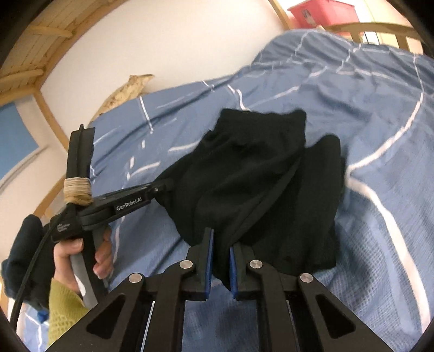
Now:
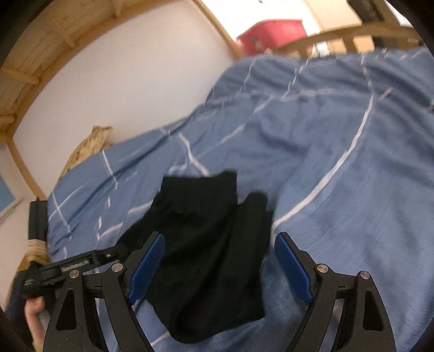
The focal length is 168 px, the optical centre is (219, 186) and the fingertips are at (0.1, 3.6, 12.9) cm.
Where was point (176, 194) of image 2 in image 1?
[236, 128]
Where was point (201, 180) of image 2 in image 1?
[268, 115]
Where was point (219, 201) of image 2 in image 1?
[290, 136]
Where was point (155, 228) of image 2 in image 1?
[208, 160]
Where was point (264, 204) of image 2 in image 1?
[339, 147]
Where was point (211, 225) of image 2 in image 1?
[282, 157]
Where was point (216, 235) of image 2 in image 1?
[283, 170]
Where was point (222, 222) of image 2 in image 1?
[292, 158]
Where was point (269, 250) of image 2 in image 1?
[343, 193]
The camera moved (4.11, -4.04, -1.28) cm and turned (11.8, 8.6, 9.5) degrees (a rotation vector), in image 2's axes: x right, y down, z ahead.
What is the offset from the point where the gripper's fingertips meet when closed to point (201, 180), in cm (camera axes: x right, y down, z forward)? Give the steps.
In image 1: (268, 115)
Lens distortion: too large to triangulate
Estimated depth: about 21.0 cm
Right of the camera: about -2.2 cm
Down from the camera: about -0.9 cm
From the fingertips = (right, down, depth) - fingertips = (-2.2, -0.9, 21.0) - (0.1, 3.6, 12.9) = (-2.3, -4.5, 8.1) cm
Between the fingers? no
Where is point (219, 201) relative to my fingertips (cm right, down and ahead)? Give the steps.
In image 1: (290, 136)
Lens distortion: too large to triangulate
Estimated depth: about 18.1 cm
Right of the camera: about 0.1 cm
Down from the camera: about 1.5 cm
From the fingertips = (right, down, depth) - fingertips = (0.1, 1.5, 18.1) - (0.1, 3.6, 12.9) = (0.0, -2.1, 5.2) cm
Between the fingers? no
